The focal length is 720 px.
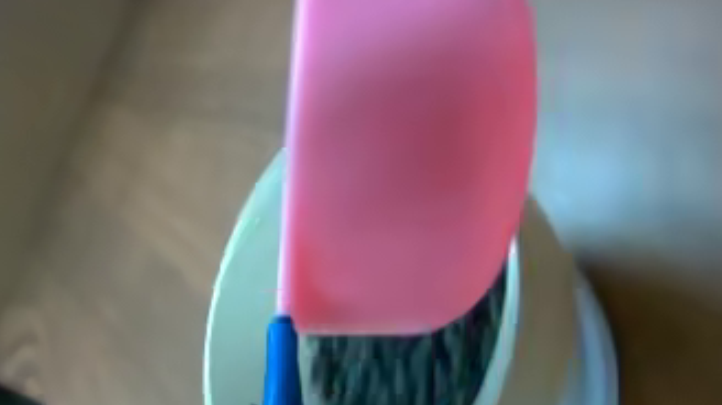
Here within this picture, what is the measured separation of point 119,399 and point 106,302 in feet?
0.391

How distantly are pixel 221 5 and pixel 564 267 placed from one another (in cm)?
54.5

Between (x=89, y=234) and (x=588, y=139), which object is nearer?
(x=588, y=139)

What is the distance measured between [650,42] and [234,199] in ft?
1.086

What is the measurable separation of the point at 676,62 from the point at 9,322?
34.14 inches

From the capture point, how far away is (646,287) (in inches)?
11.59

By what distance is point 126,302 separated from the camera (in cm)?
64.7

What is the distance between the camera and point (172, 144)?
68.3 cm

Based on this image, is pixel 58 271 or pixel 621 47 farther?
pixel 58 271

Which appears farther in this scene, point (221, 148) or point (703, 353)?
point (221, 148)

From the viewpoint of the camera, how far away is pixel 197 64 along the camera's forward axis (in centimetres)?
69.6

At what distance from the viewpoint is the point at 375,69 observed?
98 mm

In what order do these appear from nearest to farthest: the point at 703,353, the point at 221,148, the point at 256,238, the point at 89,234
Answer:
the point at 703,353
the point at 256,238
the point at 221,148
the point at 89,234

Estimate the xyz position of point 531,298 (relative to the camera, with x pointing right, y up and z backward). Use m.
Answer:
(0.049, -0.028, -0.217)

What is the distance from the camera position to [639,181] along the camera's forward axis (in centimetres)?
31.0

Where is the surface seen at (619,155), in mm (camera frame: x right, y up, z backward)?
(110, 21, -321)

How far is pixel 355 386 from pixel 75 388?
1.530 ft

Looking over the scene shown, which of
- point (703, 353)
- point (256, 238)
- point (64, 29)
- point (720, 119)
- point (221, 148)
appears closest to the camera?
point (703, 353)

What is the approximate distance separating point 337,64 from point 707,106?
247mm

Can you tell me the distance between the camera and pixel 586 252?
31.8cm

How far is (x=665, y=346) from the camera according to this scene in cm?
28.2

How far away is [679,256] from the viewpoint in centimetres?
28.9

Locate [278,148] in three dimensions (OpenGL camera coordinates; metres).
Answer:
(-0.063, 0.040, -0.532)
